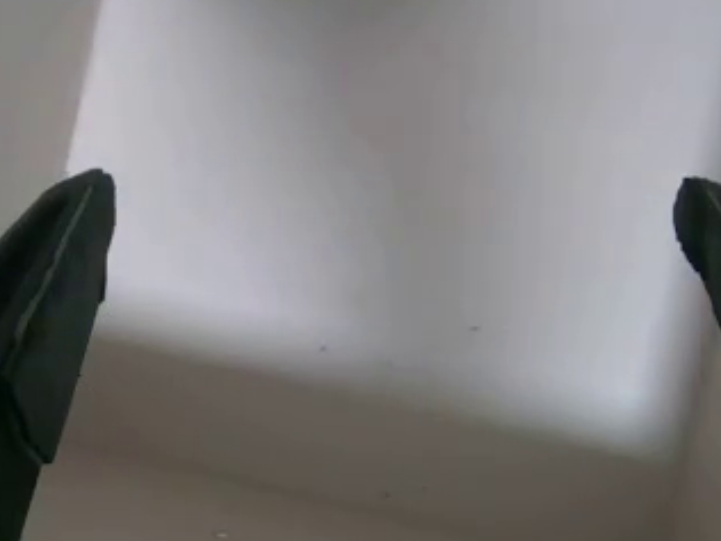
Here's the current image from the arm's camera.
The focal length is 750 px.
Could you estimate how far the surface at (525, 325) is from the camera? Roughly is fine.
0.38 m
How far away from the viewer does the surface at (626, 295) sit? Roughly is fine.
0.38 m
What depth would a depth sensor at the camera report for the surface at (272, 391)? Roughly is fine.
0.38 m
depth from camera for the surface at (94, 432)
Roughly is fine.
0.37 m
I want to know how far the surface at (201, 26) is from the camera. Roughly is fine.
0.35 m
